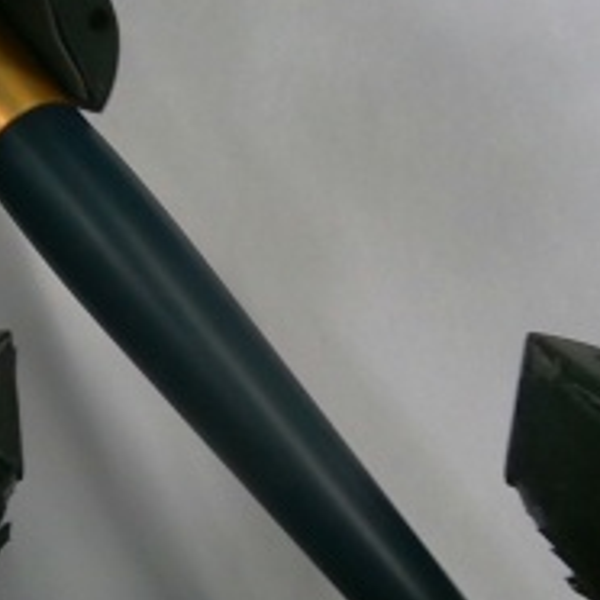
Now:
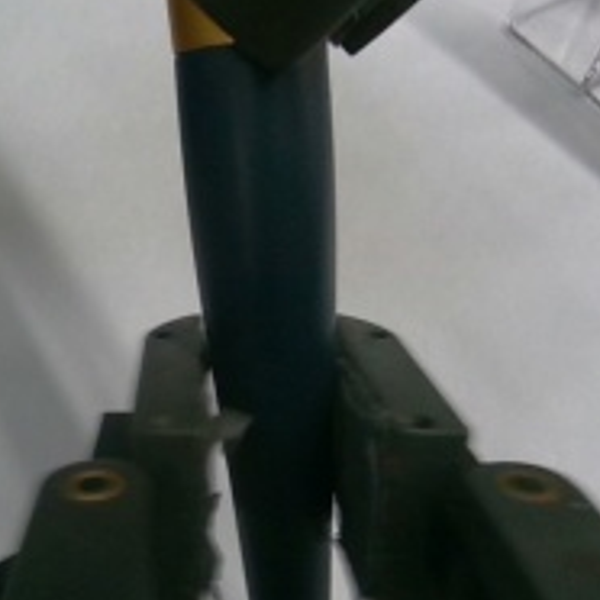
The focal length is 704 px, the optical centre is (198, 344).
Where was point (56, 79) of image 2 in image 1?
out of view
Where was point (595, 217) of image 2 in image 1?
out of view
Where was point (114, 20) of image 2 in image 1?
out of view
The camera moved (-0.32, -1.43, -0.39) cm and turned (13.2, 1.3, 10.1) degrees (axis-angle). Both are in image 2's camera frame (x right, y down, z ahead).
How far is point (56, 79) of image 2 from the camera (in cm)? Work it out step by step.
Same point in image 1: out of view, so can't triangulate
Depth ≈ 24.8 cm
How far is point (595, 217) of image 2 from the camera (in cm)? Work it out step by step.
Same point in image 1: out of view, so can't triangulate
Depth ≈ 21.6 cm
